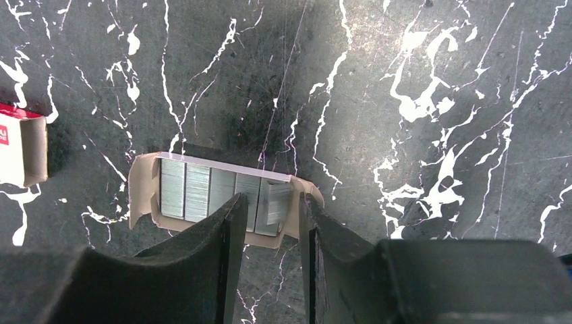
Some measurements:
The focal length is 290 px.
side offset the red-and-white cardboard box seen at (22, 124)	Left: 11.5 cm
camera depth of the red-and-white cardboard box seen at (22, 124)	13.5 cm
